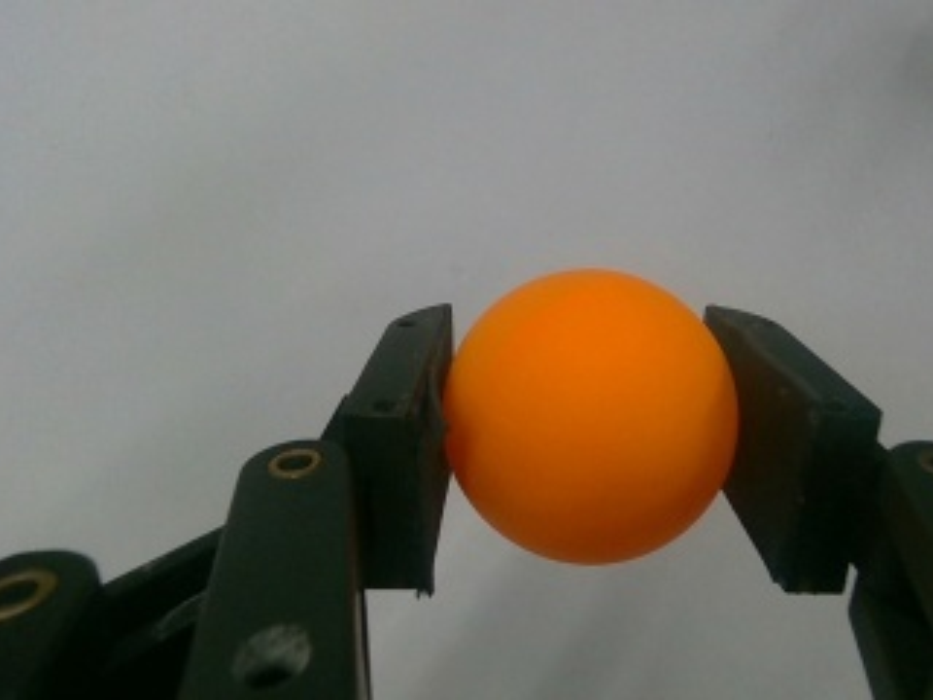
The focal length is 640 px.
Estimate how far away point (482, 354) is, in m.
0.089
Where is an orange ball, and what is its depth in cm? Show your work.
Pixel: (587, 386)
Endpoints: (447, 415), (736, 415)
Apparent span = 736 − 447 = 289 px
Actual span ≈ 4.0 cm
Depth = focal length × actual span / apparent span = 640 × 4.0 / 289 = 8.9 cm
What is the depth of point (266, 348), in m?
0.195
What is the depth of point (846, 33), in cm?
27.7
